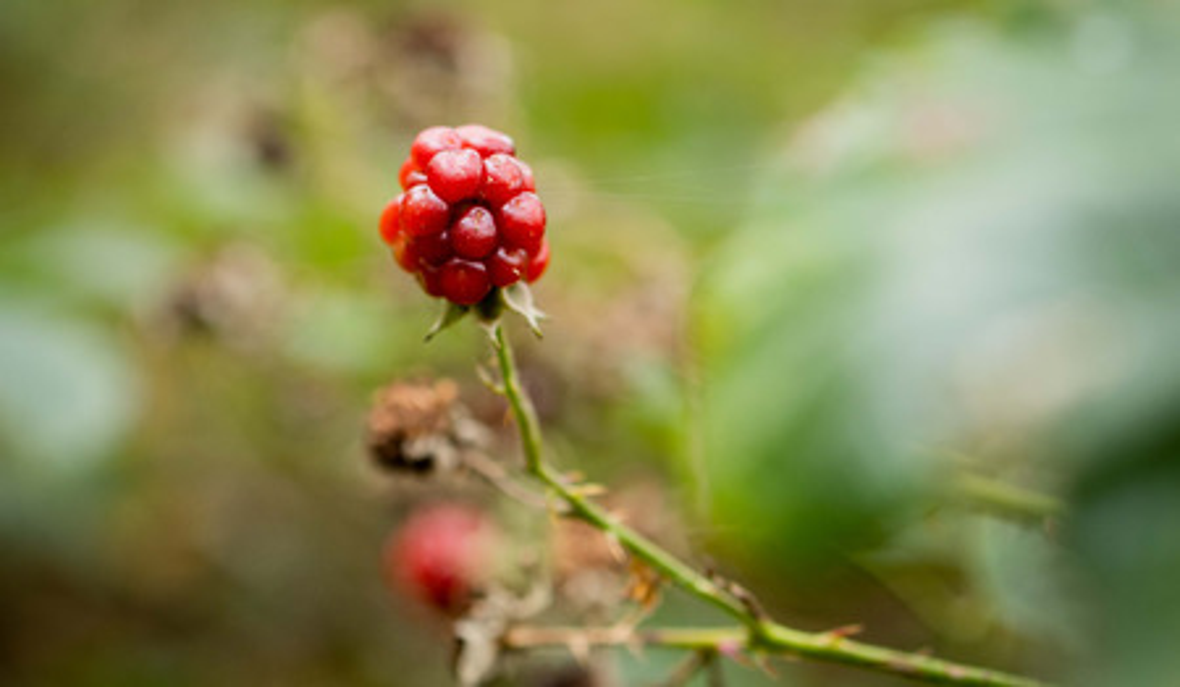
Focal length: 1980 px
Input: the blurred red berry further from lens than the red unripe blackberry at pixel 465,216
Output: Yes.
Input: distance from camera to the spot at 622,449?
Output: 29.1 centimetres.
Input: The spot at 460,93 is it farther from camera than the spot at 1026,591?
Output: Yes.
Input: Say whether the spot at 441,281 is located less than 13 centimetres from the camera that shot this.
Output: No.
